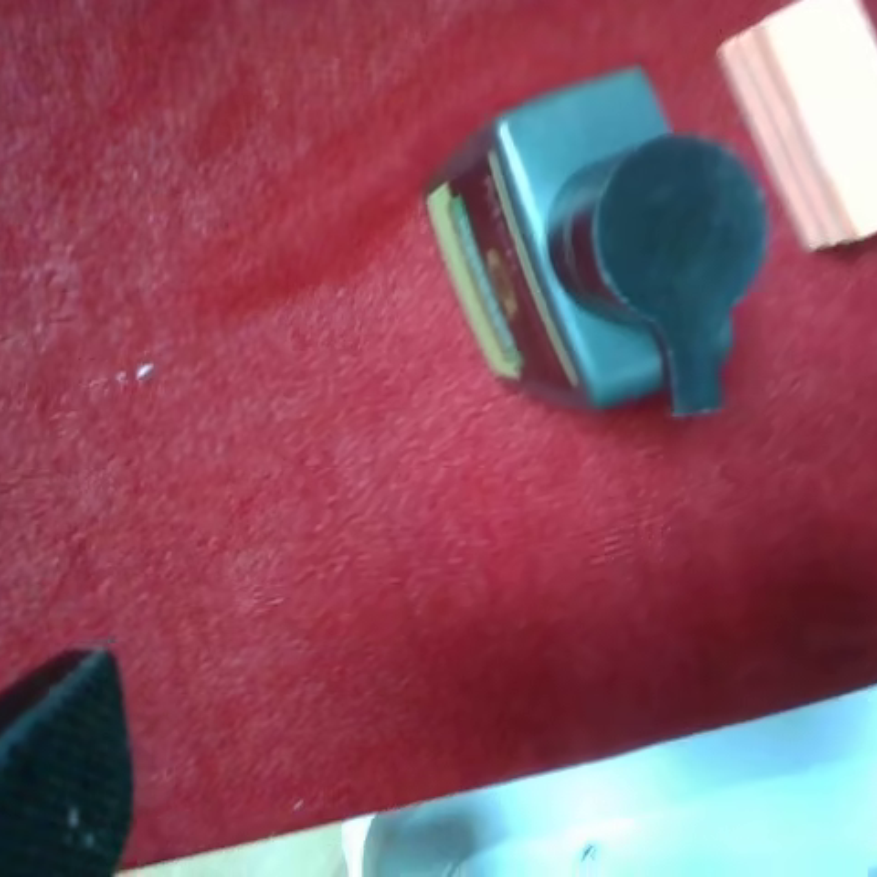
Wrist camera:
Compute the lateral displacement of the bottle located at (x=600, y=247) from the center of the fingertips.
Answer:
9 millimetres right
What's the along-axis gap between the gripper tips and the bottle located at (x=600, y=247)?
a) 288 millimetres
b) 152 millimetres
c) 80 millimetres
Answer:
c) 80 millimetres
